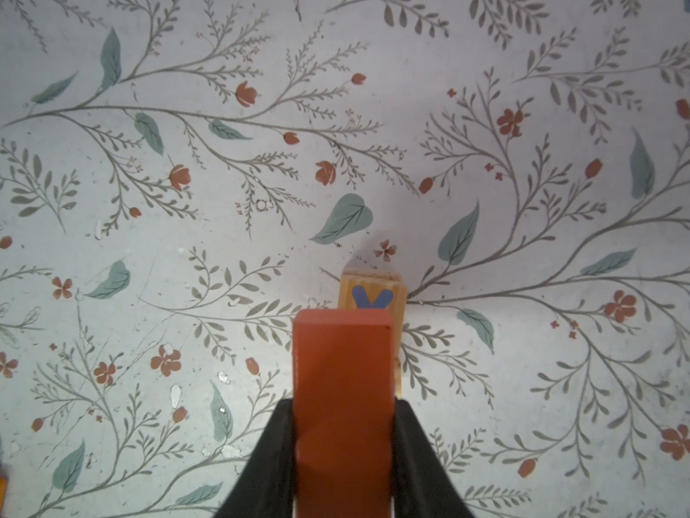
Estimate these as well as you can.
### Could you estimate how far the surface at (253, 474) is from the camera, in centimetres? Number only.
6

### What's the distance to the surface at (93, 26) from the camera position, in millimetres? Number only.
148

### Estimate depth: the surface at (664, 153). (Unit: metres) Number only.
0.15

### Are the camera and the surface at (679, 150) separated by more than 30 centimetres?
nope

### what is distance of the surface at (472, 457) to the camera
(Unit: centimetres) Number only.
16

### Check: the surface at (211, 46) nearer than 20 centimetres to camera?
yep

